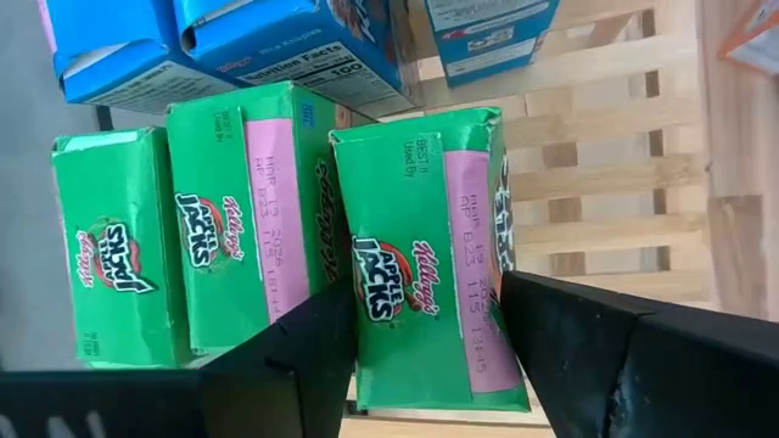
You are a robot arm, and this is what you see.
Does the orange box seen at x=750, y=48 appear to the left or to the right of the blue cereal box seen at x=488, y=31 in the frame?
right
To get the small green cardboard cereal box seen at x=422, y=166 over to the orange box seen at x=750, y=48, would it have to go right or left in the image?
right
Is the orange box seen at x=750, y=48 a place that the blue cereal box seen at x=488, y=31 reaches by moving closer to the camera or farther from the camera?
farther
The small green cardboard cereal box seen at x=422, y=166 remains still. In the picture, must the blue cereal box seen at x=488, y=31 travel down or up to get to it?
down
